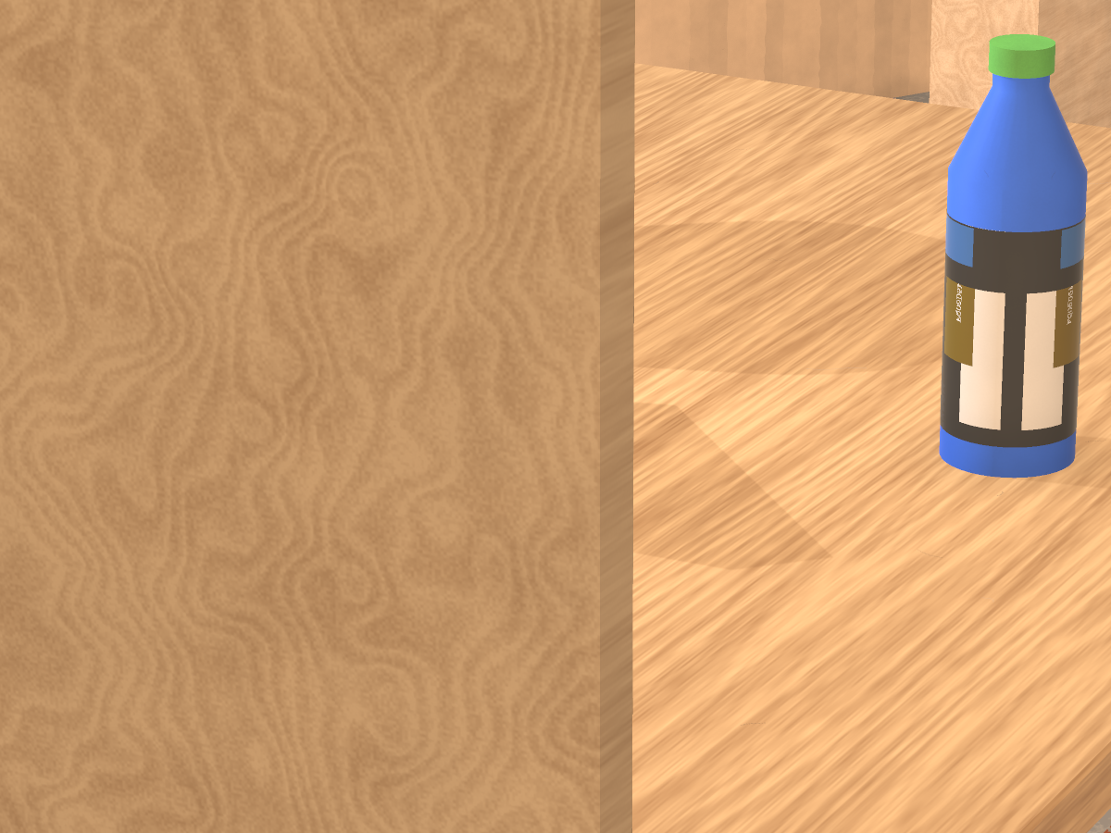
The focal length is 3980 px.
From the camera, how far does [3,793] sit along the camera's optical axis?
4.108 ft

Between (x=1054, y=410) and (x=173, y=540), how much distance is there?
0.74 m

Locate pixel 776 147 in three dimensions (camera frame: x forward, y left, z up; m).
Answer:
(2.370, -0.132, 0.160)

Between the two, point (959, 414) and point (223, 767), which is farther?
point (959, 414)

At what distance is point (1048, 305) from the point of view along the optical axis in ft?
5.98

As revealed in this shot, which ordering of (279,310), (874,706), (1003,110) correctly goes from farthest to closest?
1. (1003,110)
2. (874,706)
3. (279,310)

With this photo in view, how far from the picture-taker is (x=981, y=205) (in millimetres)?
1809

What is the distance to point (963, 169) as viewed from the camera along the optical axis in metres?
1.82

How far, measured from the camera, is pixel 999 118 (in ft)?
5.93

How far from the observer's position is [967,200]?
5.951 ft

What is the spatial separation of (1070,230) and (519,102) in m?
0.78

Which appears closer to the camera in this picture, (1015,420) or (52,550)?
(52,550)

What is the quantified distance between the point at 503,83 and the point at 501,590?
0.15 meters

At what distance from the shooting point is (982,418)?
6.042 ft

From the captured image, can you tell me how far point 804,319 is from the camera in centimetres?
206.6

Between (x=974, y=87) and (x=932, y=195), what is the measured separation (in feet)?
7.07

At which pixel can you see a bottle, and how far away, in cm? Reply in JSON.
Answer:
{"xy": [1014, 276], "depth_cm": 181.4}

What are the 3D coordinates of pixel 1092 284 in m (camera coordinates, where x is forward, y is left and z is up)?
(2.120, -0.286, 0.070)
